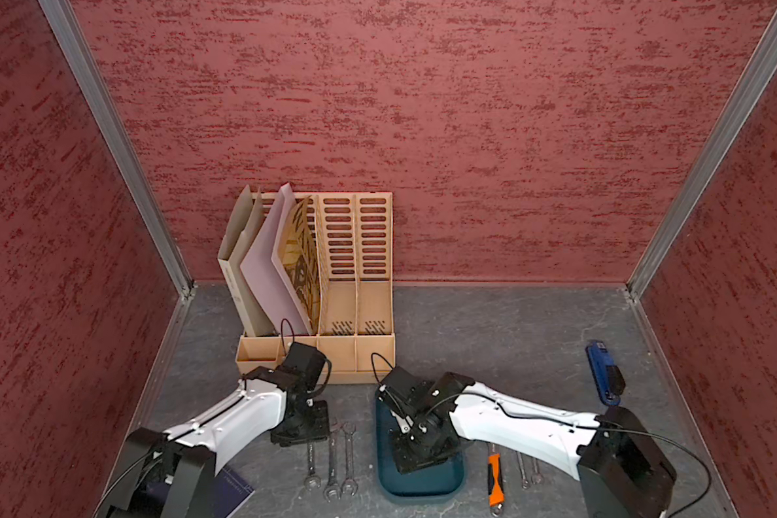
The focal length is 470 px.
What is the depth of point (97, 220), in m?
0.900
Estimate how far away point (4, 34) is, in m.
0.686
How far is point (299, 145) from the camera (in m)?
0.963
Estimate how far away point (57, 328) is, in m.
0.795
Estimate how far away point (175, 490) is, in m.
0.455
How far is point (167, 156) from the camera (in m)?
0.990
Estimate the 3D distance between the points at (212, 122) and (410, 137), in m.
0.392
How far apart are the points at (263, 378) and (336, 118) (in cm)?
54.8
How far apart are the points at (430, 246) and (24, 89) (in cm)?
81.7
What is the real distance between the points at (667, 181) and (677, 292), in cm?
25.9
